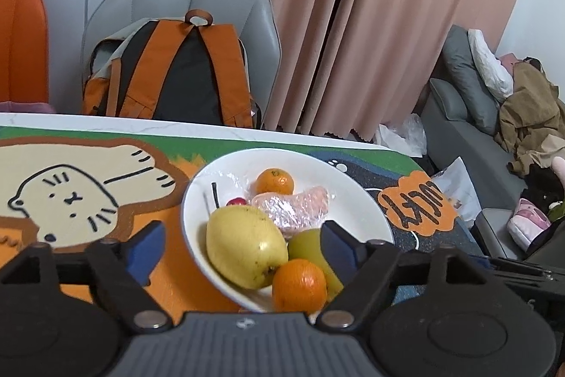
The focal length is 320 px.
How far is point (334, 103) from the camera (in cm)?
172.6
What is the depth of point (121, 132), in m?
0.391
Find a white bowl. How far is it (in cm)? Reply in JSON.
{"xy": [353, 209], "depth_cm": 32.5}
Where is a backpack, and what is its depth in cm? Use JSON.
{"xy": [167, 69], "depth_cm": 61.2}
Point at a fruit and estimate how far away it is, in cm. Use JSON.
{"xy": [246, 246], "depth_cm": 21.9}
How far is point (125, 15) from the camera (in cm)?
66.4
